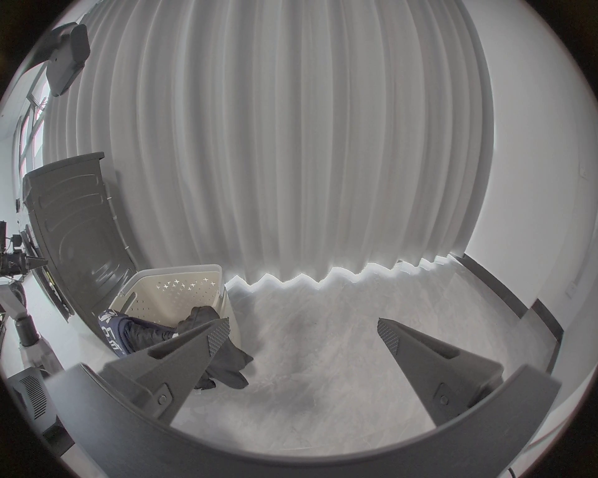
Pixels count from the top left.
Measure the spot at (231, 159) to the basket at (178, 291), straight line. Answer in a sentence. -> The spot at (231, 159) and the basket at (178, 291) sit about 55.7 centimeters from each other.
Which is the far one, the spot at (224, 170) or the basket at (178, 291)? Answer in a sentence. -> Of the pair the spot at (224, 170) and the basket at (178, 291), the one farther out is the spot at (224, 170).
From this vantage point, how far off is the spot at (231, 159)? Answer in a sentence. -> The distance from the camera to the spot at (231, 159) is 57.9 centimeters.
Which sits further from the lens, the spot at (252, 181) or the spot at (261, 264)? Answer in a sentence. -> Comparing the spot at (261, 264) with the spot at (252, 181), the object at greater depth is the spot at (261, 264).
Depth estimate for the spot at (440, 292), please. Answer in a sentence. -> The camera sees the spot at (440, 292) at a depth of 77.5 centimeters.
